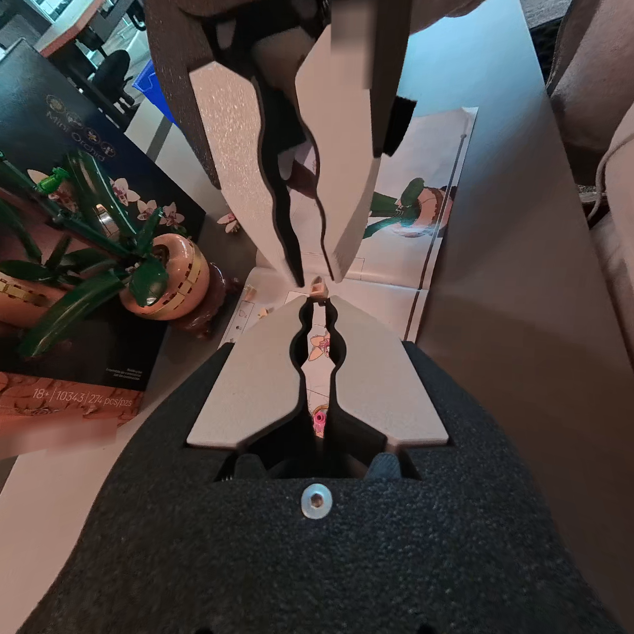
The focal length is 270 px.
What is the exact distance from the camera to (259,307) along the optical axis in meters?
0.261

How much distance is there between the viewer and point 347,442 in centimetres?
7.2

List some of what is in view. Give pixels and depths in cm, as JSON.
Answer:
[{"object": "open manual", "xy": [442, 178], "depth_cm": 23.6}, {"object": "box", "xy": [68, 144], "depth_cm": 22.4}]

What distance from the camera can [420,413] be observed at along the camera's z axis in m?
0.070

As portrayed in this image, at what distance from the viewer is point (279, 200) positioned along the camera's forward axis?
11.6 cm

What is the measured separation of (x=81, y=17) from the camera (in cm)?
149.8

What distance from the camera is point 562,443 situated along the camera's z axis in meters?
0.142

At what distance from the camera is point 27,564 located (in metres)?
0.251

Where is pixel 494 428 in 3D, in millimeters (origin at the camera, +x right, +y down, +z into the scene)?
(44, 28, 66)

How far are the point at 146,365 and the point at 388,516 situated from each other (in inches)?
11.95

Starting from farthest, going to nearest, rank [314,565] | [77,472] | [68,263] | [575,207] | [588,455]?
[77,472] → [68,263] → [575,207] → [588,455] → [314,565]

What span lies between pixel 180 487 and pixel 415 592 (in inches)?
1.83

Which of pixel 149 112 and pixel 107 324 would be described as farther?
pixel 149 112

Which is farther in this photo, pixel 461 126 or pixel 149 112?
pixel 149 112

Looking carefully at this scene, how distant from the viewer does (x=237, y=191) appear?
0.116 m

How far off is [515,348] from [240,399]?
0.172m

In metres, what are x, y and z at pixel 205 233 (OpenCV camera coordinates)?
(-0.145, -0.108, 0.346)

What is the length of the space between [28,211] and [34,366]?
0.375 feet
